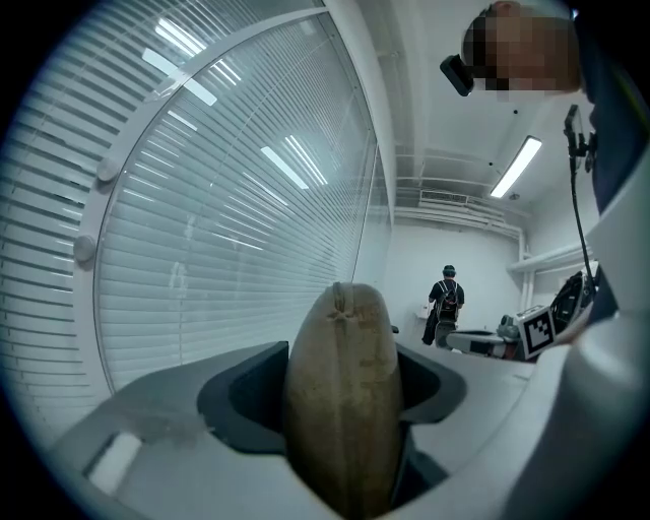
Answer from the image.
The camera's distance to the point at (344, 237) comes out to 84 cm.
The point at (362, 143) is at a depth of 86 cm.
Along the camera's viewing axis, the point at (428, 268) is 278 cm out.
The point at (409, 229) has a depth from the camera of 304 cm.
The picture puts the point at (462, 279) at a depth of 249 cm.
